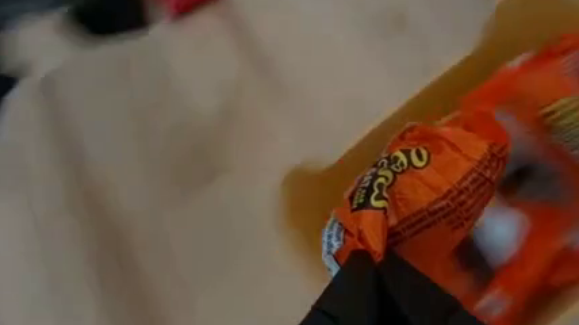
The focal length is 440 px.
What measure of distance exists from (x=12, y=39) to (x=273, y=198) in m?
0.26

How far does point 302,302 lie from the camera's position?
20.8cm

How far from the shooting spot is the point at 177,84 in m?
0.29

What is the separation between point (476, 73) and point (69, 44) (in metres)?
0.29

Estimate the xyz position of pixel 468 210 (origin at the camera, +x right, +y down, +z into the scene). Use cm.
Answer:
(5.3, 1.4, 12.4)

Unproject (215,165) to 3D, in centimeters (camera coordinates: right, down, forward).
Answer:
(-4.1, 0.2, 25.5)

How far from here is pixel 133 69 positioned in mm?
307

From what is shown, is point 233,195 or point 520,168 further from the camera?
point 233,195

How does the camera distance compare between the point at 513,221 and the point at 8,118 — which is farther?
the point at 8,118

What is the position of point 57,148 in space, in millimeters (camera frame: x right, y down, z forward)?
(-149, -9, 297)

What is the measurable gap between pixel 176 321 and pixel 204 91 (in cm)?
13.8

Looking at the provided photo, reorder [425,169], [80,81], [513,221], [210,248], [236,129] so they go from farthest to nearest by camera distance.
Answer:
[80,81], [236,129], [210,248], [513,221], [425,169]

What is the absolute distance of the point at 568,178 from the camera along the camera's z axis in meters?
0.13

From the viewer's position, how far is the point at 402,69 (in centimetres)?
24.6

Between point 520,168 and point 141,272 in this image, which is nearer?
point 520,168

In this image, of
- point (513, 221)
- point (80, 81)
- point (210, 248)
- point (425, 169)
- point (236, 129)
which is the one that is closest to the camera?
point (425, 169)

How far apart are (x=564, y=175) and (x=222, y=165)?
0.17 m

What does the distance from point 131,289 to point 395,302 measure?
0.20 m

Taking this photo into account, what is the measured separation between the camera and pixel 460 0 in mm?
255

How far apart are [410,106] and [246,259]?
111 mm

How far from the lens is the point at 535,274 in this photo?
13.8 centimetres

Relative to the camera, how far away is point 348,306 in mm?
72

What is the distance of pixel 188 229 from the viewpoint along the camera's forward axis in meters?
0.24
